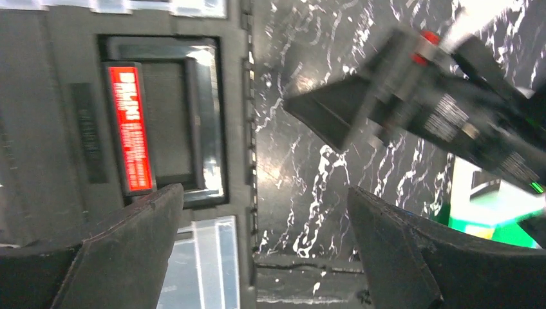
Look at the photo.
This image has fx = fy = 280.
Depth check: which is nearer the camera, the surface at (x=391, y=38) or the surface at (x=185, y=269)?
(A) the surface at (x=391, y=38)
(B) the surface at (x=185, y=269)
A
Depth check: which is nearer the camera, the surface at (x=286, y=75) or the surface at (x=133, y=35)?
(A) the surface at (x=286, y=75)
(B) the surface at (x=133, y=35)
B
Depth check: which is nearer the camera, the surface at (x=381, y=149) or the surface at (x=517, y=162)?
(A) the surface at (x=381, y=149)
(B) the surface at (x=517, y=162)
B
